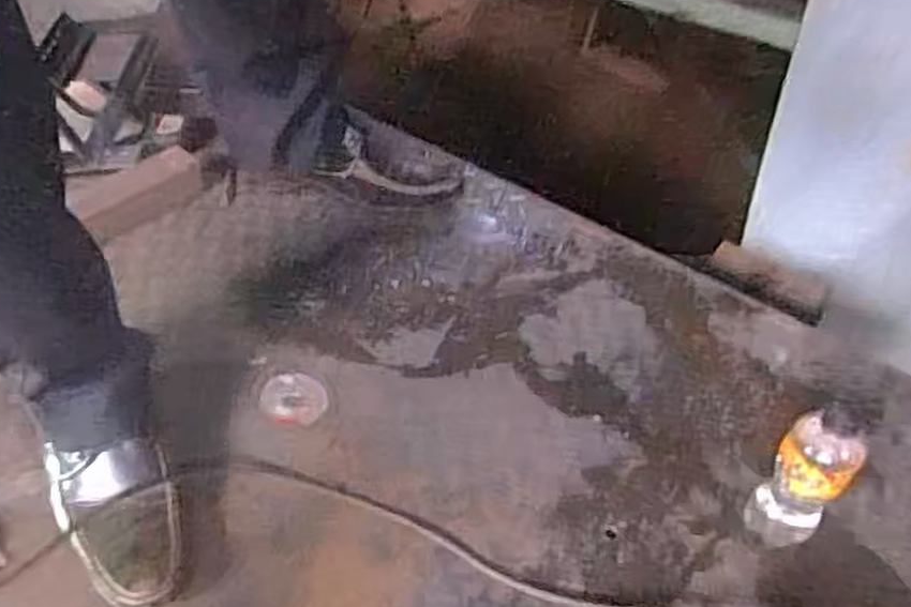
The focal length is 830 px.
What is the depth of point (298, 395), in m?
0.847
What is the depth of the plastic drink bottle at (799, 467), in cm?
72.2
